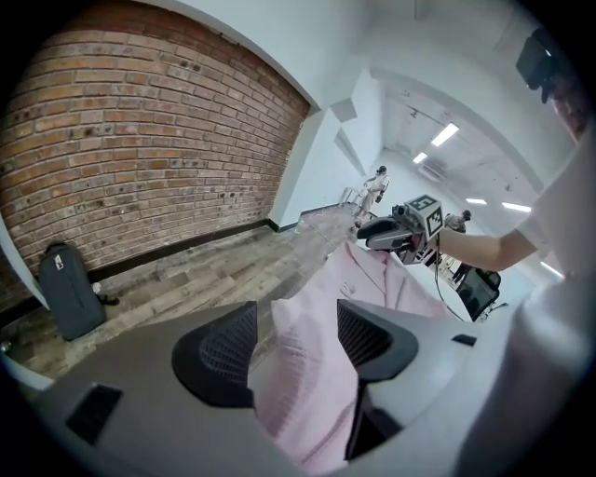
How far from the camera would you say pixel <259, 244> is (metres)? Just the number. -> 1.39
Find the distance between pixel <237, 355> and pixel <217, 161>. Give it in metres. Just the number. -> 1.06
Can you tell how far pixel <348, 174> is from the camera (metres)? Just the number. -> 3.50
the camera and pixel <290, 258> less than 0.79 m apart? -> no
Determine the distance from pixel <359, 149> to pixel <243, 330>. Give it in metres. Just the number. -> 3.52
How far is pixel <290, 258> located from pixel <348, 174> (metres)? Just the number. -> 3.15
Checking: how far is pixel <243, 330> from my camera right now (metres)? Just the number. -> 0.07
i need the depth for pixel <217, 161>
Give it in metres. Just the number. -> 0.81
